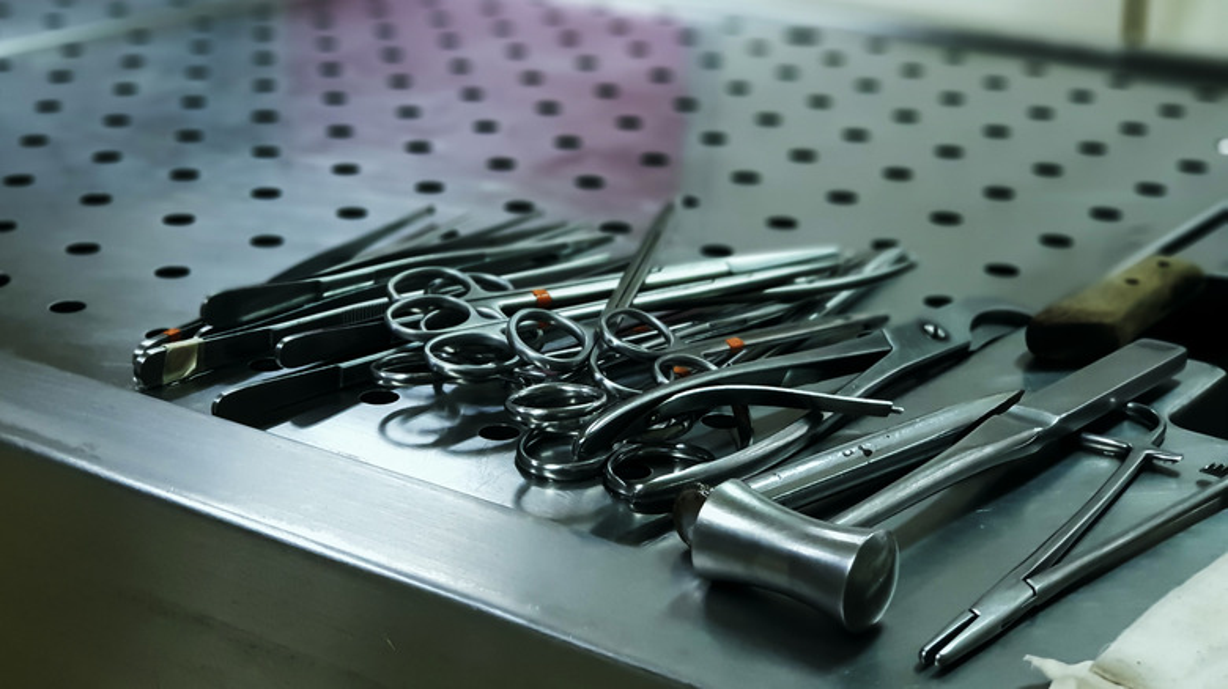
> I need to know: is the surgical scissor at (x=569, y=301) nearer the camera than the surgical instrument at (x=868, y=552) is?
No.
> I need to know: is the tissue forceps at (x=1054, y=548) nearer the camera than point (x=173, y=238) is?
Yes.
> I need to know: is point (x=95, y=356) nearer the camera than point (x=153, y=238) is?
Yes.
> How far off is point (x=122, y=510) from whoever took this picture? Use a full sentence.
Point (x=122, y=510) is at a depth of 75.8 centimeters.
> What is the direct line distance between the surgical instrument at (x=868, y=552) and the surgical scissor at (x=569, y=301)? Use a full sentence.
The Euclidean distance from the surgical instrument at (x=868, y=552) to the surgical scissor at (x=569, y=301) measures 24.6 centimeters.
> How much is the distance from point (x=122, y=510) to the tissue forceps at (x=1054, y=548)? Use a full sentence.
The segment joining point (x=122, y=510) and the tissue forceps at (x=1054, y=548) has a length of 30.8 centimeters.
